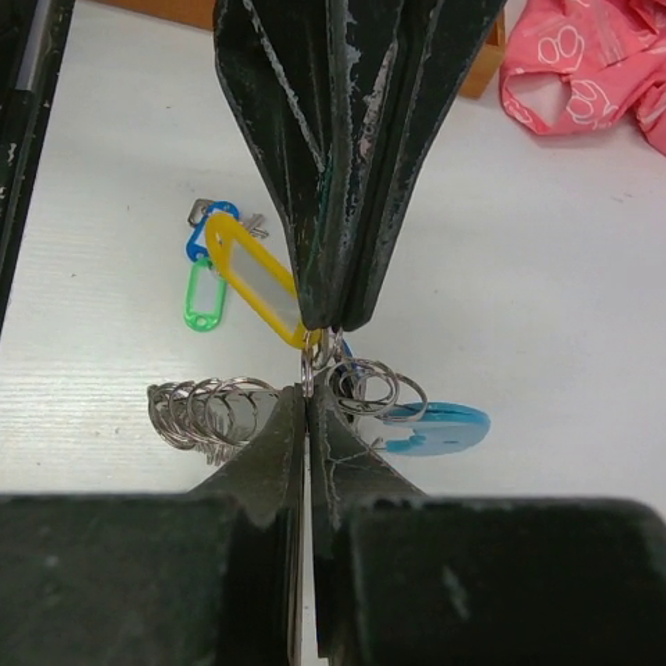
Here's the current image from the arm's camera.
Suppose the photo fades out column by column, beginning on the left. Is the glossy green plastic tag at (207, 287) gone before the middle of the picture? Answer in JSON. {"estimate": "yes"}
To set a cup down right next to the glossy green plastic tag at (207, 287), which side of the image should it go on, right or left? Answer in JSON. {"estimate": "left"}
